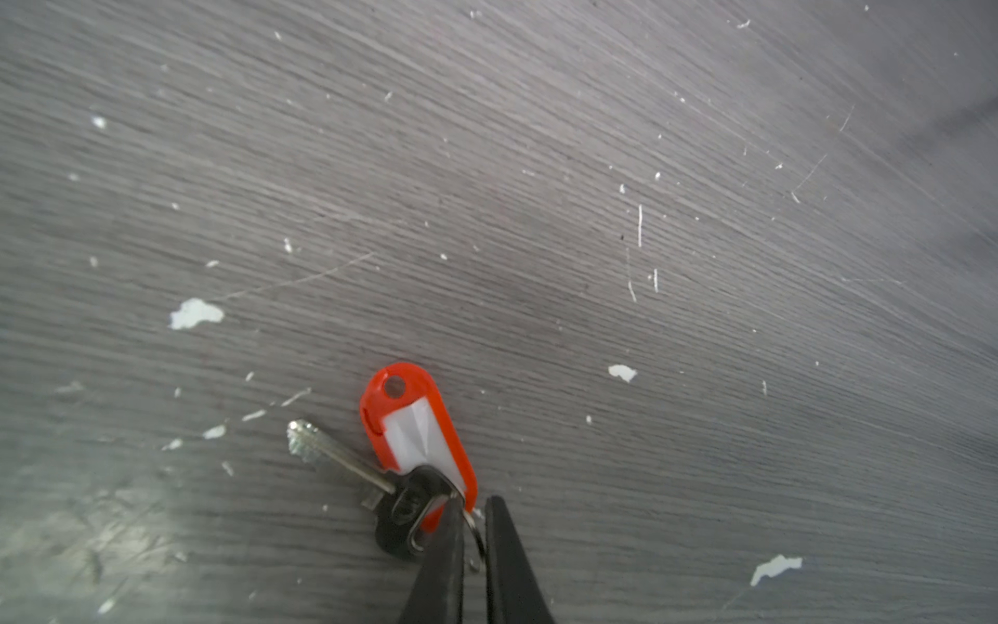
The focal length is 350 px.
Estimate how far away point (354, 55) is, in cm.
10.8
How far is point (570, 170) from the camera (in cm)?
13.1
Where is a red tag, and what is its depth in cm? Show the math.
Position in the image: (403, 412)
Endpoints: (380, 460), (454, 427)
Span in pixels = sqrt((454 - 380)^2 + (460 - 427)^2) = 81 px
Actual span: about 2.1 cm
Depth = focal length * actual span / span in pixels = 350 * 2.1 / 81 = 9.1 cm
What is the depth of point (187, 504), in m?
0.083
